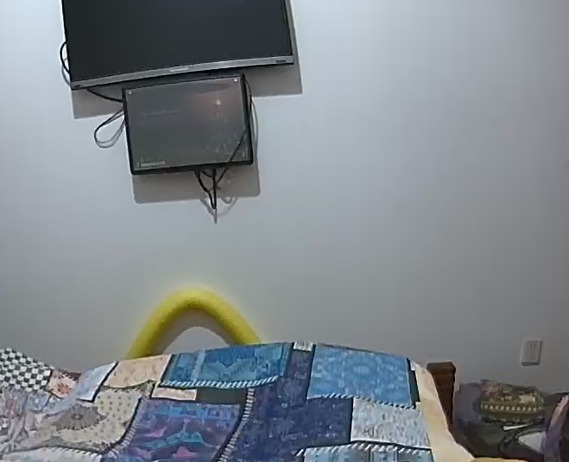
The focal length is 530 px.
the black television seen at column 175, row 11 z-depth:
1.61m.
3D distance between the spot at pixel column 454, row 342 and the spot at pixel column 507, row 113:
0.83m.
the spot at pixel column 356, row 338 distance from the spot at pixel column 403, row 185:
0.55m.
smaller dark screen position in the image:
column 188, row 123
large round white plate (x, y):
No large round white plate visible.
